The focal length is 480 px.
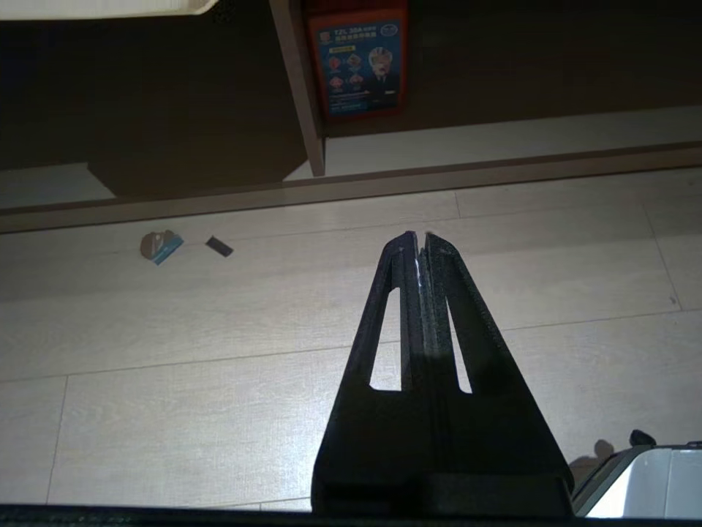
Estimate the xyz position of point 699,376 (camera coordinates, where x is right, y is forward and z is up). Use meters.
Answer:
(0.499, 0.649, -0.162)

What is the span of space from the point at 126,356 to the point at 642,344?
2.511 ft

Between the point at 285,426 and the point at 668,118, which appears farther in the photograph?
the point at 668,118

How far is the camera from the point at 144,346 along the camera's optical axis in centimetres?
73.0

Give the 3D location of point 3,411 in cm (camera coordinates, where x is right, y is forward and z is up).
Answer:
(-50.1, 70.8, -21.4)

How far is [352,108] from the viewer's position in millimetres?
760

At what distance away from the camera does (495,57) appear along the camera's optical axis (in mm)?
808

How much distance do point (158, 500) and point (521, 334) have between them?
0.550 metres

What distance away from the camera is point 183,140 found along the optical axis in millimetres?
787

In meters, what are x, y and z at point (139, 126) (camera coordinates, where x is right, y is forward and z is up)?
(-0.347, 0.803, 0.226)

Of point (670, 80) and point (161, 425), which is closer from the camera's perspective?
point (161, 425)

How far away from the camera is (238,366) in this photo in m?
0.705

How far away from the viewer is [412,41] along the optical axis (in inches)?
32.74

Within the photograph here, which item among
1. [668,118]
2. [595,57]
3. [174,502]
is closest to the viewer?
[174,502]

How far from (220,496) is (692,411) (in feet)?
2.148

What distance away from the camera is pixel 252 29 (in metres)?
0.858

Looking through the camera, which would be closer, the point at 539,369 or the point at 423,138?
the point at 539,369

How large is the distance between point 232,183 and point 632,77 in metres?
0.679

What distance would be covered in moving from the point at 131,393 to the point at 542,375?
1.946 ft

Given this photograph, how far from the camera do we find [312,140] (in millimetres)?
671

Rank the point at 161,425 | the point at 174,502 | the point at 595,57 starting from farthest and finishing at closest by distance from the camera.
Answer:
the point at 595,57 → the point at 161,425 → the point at 174,502

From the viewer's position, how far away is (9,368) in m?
0.735

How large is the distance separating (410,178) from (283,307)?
284mm
